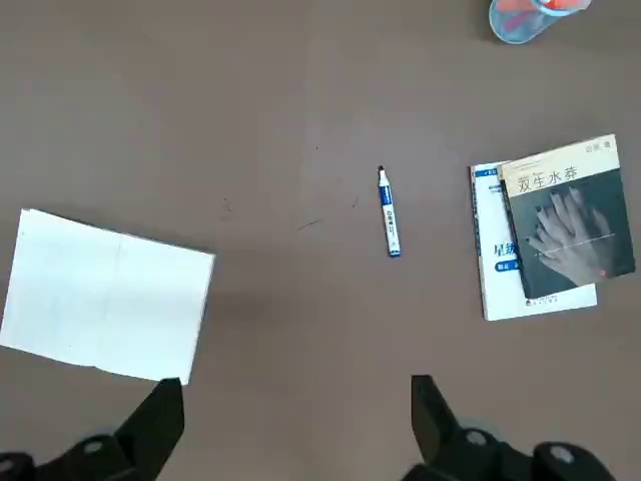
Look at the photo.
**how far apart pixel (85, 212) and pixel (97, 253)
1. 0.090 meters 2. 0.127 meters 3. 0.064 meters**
3

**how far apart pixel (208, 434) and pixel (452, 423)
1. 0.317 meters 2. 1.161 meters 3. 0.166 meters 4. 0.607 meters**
4

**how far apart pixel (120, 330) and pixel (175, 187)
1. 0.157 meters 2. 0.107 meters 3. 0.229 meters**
3

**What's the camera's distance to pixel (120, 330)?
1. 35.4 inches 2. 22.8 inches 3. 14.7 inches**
2

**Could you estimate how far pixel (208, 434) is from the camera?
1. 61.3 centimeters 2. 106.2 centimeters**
1

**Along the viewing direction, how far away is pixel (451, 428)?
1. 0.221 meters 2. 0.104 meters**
2

